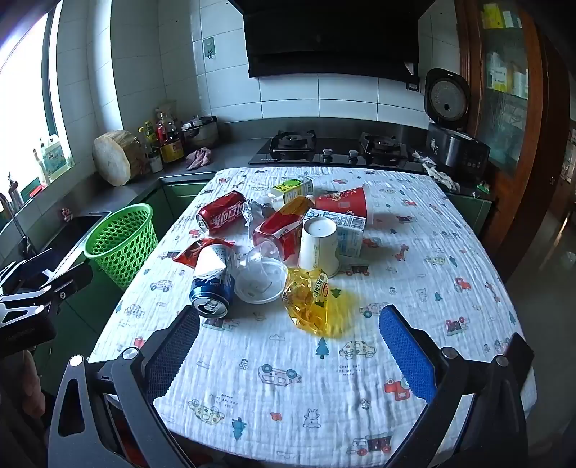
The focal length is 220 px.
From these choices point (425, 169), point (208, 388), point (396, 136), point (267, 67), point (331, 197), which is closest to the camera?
point (208, 388)

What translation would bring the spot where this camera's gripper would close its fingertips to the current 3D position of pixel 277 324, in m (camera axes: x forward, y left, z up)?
(0.175, 0.015, -0.078)

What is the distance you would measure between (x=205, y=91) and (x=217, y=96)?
0.09 m

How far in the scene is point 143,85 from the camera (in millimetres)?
831

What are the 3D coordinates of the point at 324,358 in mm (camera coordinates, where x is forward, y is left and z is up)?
(259, -48, -148)

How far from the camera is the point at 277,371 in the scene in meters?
0.25

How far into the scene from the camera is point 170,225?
3.310ft

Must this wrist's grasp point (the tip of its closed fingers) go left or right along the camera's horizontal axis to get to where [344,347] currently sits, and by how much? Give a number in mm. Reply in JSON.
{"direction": "right", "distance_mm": 75}

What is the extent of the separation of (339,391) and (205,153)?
1035mm

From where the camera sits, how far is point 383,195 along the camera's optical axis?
0.56m

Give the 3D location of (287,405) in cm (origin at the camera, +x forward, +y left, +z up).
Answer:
(21.4, 0.0, -19.1)

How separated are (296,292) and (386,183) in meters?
0.51

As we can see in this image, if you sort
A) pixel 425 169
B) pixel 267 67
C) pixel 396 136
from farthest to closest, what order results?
pixel 396 136, pixel 267 67, pixel 425 169

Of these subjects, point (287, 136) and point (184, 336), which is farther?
point (287, 136)

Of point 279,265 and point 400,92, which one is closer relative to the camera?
point 279,265

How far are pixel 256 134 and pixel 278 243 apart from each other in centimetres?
106.2

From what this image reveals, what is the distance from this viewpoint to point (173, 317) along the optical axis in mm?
318

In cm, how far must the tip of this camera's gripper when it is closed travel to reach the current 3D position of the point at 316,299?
16.8

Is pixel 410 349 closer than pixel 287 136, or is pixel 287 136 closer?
pixel 410 349

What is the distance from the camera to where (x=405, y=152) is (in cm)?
83.4

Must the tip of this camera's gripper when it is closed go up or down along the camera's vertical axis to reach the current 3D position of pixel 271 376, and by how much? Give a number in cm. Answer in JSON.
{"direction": "down", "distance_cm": 12.9}

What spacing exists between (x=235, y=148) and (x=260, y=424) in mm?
1149

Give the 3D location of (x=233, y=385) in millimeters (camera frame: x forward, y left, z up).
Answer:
(236, 68, -179)

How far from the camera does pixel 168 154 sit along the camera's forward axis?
959mm

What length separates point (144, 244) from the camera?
54.2cm

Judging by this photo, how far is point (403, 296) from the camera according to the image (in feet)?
1.05

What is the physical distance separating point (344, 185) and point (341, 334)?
45.9 centimetres
